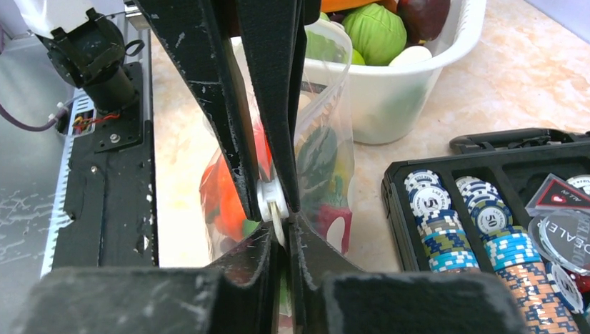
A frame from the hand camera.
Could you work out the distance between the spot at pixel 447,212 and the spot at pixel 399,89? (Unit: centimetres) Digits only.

13

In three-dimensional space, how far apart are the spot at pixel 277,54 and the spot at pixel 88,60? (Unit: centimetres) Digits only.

42

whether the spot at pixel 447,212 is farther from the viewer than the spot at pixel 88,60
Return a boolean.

False

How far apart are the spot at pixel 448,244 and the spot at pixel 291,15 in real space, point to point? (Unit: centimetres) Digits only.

25

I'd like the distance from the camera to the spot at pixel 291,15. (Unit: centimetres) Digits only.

8

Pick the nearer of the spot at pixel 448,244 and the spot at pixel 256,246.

spot at pixel 256,246

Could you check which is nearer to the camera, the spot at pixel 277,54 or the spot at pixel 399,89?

spot at pixel 277,54

